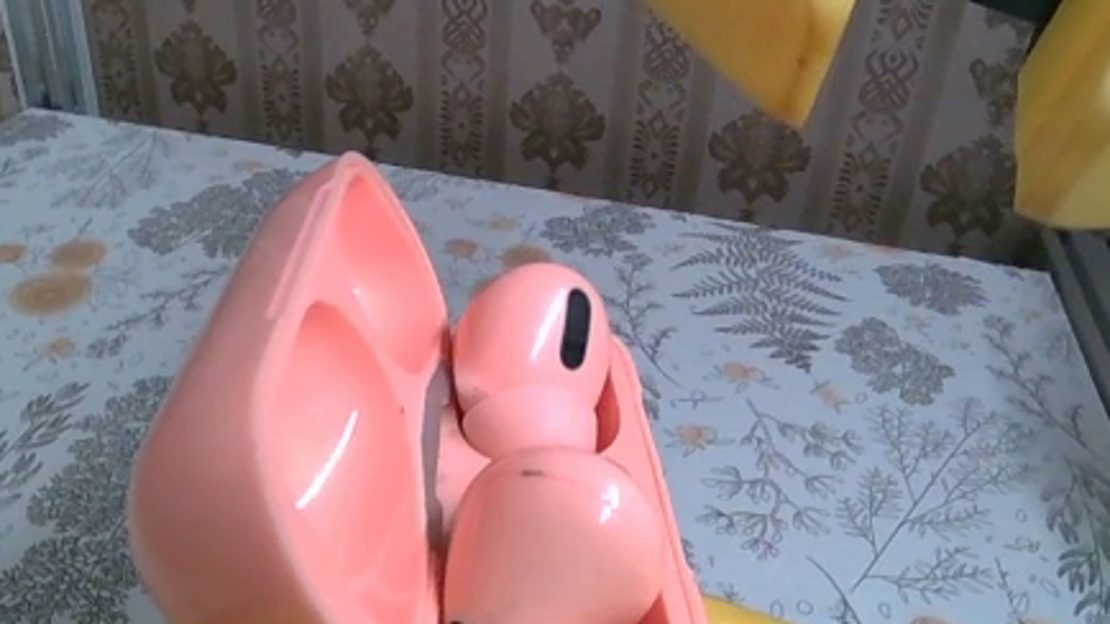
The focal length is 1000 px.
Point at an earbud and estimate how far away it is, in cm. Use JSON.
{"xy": [556, 551], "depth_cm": 6.3}
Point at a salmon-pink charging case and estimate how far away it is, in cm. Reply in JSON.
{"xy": [305, 461], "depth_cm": 6.0}
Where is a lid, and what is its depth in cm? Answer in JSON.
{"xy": [277, 502], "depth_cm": 5.2}
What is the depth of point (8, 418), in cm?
43.2
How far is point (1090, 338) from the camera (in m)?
0.537
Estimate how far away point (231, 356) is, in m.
0.061
